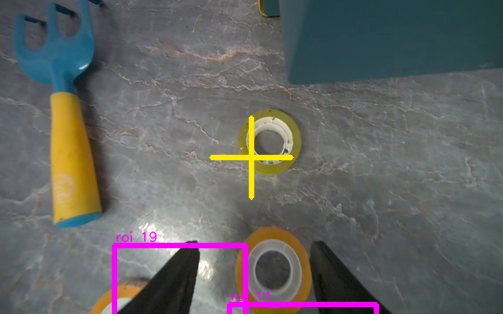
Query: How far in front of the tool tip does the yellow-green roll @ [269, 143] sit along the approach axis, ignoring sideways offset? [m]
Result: 0.074 metres
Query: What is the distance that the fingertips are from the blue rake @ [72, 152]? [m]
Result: 0.154 metres
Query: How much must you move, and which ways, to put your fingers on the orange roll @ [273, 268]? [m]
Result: right: 0.014 metres / down: 0.041 metres / forward: 0.018 metres
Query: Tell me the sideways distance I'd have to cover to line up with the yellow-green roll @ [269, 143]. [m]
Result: right: 0.013 metres
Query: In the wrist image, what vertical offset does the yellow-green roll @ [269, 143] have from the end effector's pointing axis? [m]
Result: up: 0.028 metres
